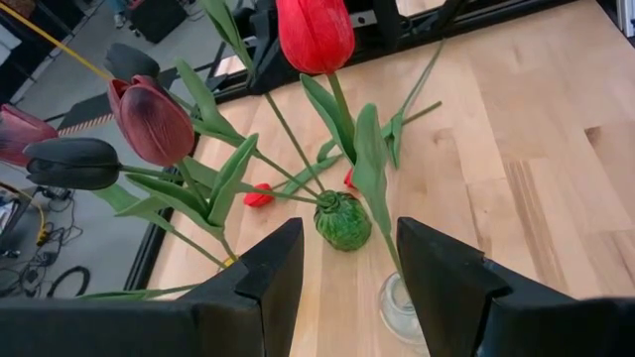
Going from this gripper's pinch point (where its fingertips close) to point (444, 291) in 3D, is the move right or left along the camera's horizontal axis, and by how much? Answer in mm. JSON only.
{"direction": "right", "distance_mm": 18}

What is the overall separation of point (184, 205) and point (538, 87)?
0.477 m

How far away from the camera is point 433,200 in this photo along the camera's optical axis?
41.1cm

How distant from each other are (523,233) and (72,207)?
121.67 inches

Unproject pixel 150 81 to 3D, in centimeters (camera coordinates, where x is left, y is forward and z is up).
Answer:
(8.3, 15.6, 4.9)

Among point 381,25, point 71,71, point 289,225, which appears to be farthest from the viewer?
point 71,71

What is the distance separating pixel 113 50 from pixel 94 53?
5.042m

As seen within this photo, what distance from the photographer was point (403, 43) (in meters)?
0.584

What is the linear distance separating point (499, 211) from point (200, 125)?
1.116 feet

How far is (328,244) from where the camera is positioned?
435mm

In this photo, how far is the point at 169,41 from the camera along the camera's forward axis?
3533 millimetres

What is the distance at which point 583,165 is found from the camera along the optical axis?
0.363m

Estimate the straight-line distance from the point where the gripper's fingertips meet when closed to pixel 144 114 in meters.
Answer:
0.113

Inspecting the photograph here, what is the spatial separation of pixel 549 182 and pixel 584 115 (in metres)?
0.109

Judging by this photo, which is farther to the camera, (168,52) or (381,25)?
(168,52)

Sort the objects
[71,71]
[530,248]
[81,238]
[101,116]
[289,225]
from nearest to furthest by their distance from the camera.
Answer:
[289,225]
[530,248]
[81,238]
[101,116]
[71,71]

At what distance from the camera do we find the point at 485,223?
1.213 feet

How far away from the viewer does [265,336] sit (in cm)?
6.3

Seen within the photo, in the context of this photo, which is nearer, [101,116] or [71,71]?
[101,116]

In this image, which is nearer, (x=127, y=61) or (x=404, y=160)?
(x=127, y=61)

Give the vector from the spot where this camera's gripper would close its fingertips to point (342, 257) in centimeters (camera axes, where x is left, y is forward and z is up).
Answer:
(-1.9, 30.7, -7.9)

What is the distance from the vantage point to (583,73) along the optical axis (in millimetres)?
426

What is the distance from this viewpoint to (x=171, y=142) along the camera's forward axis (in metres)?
0.162

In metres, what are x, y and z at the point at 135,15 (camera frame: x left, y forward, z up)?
(1.969, 3.394, 1.777)

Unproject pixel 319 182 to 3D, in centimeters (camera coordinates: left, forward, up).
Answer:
(0.0, 49.6, -0.2)

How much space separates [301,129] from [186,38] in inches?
135.96

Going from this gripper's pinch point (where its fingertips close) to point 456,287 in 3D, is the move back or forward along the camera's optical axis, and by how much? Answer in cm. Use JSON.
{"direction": "back", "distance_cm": 4.2}
